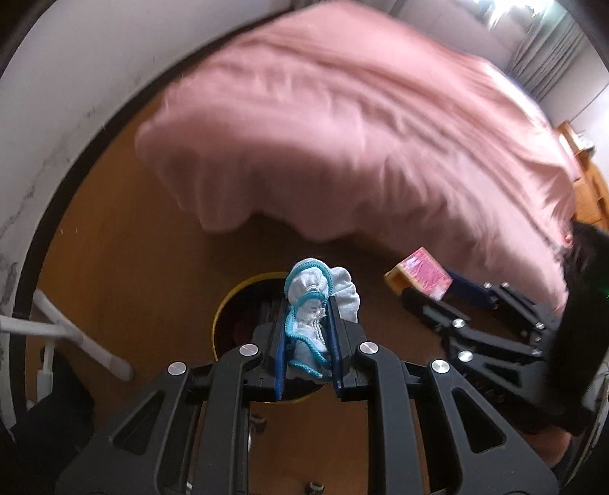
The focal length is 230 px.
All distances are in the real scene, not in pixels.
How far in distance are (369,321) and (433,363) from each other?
2.245 ft

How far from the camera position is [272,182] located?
0.32 m

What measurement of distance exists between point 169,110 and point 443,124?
0.68 meters

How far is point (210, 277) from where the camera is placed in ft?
2.03

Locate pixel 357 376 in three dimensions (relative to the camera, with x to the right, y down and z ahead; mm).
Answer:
(18, 45, 71)

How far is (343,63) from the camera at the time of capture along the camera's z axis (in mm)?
458

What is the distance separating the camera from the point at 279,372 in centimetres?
7.3

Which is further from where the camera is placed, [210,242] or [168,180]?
[210,242]

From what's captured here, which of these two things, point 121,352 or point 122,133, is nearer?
point 121,352

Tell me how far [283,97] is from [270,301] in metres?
0.46

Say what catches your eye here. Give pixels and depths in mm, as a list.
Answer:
- cloth (310, 301): 118 mm

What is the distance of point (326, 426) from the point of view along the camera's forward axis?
556 millimetres

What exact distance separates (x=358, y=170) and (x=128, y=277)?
2.217 ft

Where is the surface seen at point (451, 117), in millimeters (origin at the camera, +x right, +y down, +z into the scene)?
(483, -428, 576)

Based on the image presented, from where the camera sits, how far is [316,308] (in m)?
0.12

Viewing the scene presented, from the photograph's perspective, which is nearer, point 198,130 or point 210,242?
point 198,130

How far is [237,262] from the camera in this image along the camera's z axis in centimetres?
65.5

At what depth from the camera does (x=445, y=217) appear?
1.138ft
